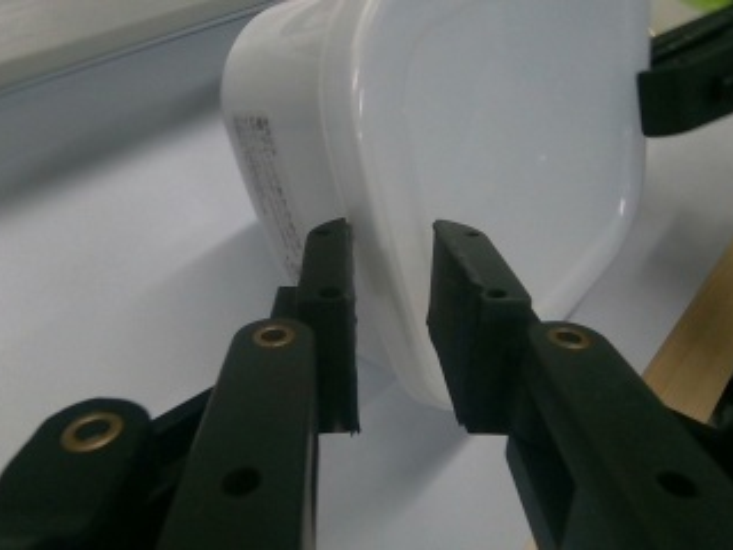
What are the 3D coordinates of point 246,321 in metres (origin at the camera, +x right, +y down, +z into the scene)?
(-0.041, 0.016, 0.169)

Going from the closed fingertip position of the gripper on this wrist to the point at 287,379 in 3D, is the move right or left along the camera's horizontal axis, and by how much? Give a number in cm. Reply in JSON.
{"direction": "left", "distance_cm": 1.8}

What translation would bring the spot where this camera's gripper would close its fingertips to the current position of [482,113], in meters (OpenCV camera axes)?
(0.022, -0.044, 0.019)

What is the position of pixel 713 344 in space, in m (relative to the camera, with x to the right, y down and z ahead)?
(0.165, 0.033, 0.237)

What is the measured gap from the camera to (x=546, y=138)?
153 millimetres

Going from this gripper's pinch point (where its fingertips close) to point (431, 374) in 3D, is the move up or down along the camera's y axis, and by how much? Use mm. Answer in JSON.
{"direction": "down", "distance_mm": 22}

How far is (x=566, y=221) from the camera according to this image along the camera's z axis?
0.17m

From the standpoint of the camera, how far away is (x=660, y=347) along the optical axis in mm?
225

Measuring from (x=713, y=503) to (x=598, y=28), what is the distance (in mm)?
148

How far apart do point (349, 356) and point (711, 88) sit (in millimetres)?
174

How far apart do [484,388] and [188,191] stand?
0.470ft

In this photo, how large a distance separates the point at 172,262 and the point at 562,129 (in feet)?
0.45

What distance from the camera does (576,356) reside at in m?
0.07

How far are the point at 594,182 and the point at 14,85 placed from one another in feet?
0.68

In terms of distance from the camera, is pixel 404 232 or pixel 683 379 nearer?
pixel 404 232

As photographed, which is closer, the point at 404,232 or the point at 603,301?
the point at 404,232

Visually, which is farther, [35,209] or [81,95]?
[81,95]

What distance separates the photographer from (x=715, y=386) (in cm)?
22.7

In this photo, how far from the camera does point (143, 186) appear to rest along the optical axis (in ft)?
0.59

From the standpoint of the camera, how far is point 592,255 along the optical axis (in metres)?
0.18

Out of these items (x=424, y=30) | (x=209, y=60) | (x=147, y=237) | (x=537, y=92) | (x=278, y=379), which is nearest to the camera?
(x=278, y=379)

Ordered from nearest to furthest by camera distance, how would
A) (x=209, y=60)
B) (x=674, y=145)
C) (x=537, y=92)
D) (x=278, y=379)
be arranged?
(x=278, y=379), (x=537, y=92), (x=209, y=60), (x=674, y=145)

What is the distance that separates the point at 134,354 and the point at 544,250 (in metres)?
0.14

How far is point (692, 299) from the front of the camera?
247 millimetres

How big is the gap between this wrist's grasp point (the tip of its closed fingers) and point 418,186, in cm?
2.4

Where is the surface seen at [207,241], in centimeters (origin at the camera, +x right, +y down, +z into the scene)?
(-5.7, -1.2, 17.8)

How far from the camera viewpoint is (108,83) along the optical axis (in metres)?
0.19
